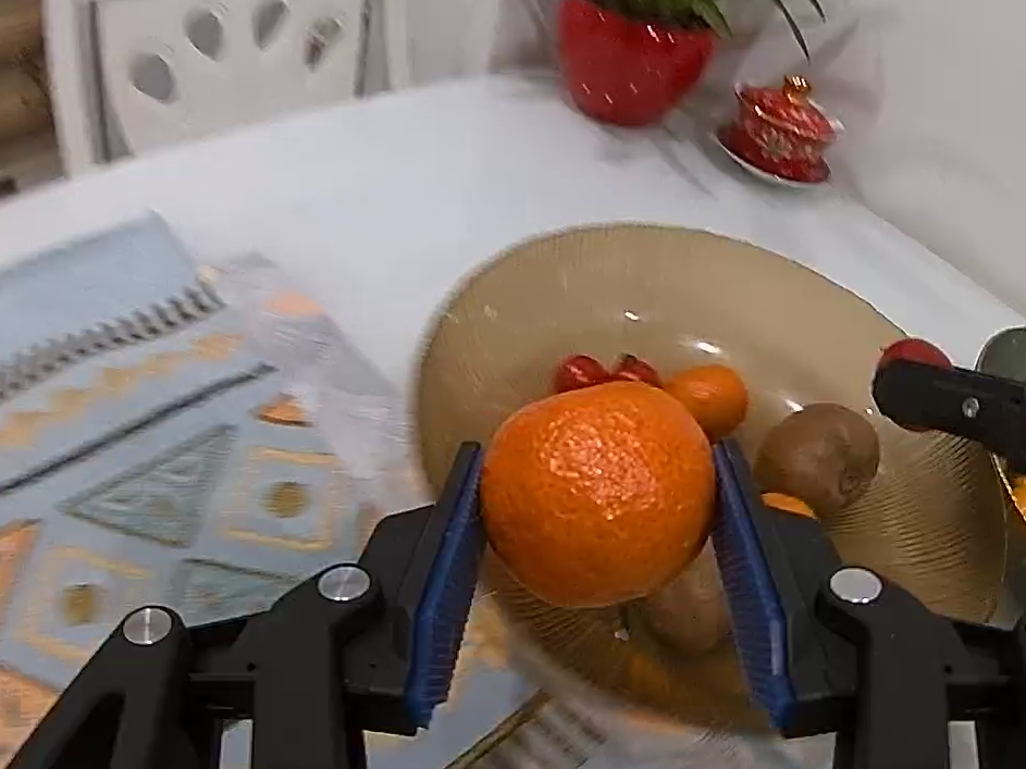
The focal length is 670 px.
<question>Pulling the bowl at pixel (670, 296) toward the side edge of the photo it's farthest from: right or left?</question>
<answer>left</answer>
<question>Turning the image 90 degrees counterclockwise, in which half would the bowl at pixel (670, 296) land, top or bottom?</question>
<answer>top</answer>
